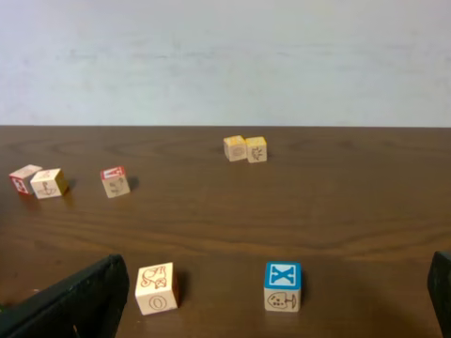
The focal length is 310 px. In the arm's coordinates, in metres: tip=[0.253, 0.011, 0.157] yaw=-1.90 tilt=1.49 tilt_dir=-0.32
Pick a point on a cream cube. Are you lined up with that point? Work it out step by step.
Cream cube: at (50, 183)
Going straight down, the gripper lands: below the picture
Error right in the picture ≈ -0.306 m
Error up in the picture ≈ 0.276 m
Picture right, in the arm's axes = (cos(yaw), sin(yaw)) = (cos(-1.90), sin(-1.90)) = (-0.323, -0.946)
Picture up, in the arm's axes = (-sin(yaw), cos(yaw)) = (0.946, -0.323)
Move = error right * picture right + error up * picture up = -0.306 * (-0.323, -0.946) + 0.276 * (0.946, -0.323) = (0.360, 0.200) m
Goal = tip + move = (0.253, 0.011) + (0.360, 0.200) = (0.613, 0.211) m
Distance to move = sqrt(0.360^2 + 0.200^2) = 0.412 m
Lined up (within 0.02 m)? 0.412 >= 0.02, so no
